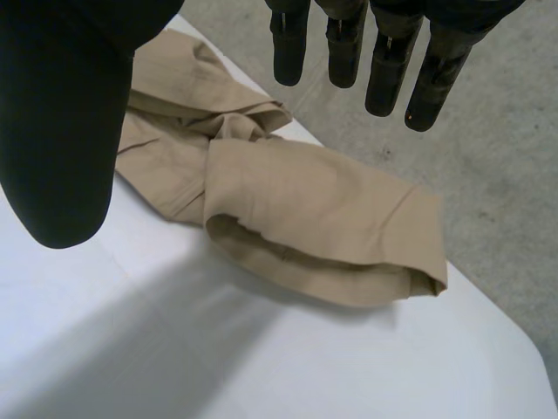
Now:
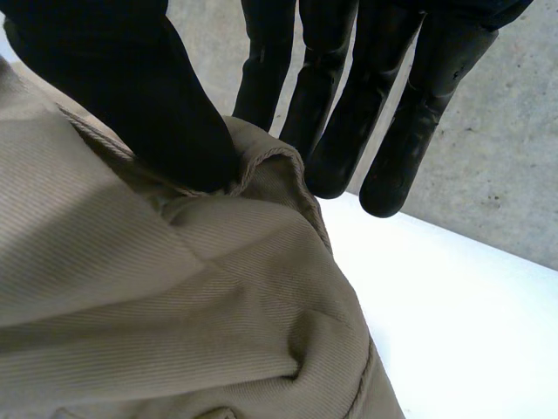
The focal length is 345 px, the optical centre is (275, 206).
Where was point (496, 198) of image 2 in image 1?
[388, 152]
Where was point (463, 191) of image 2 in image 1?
[368, 139]
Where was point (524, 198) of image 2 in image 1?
[406, 160]
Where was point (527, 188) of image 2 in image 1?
[412, 153]
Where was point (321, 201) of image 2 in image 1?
hidden
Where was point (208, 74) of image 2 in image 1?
out of view
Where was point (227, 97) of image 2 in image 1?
out of view
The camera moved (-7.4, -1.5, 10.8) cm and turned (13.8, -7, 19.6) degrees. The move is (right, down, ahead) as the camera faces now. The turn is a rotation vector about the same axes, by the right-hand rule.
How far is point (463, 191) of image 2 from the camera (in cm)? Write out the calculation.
Same point in image 1: (368, 139)
Lens distortion: small
Corrected for the turn = (368, 139) rotated by (-13.8, 7, -19.6) degrees = (396, 186)
Parallax in x = 396 - 463 = -67 px
Pixels from centre = 396 - 275 = 121 px
Depth = (focal length × move right - pixels from centre × move ahead) / parallax = (345 × (-7.4) - 121 × 10.8) / (-67) = (-2553 - 1306.8) / (-67) = -3859.8 / (-67) = 57.6 cm
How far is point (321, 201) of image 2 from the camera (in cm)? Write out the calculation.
Same point in image 1: hidden, so can't triangulate
Depth ≈ 56.4 cm
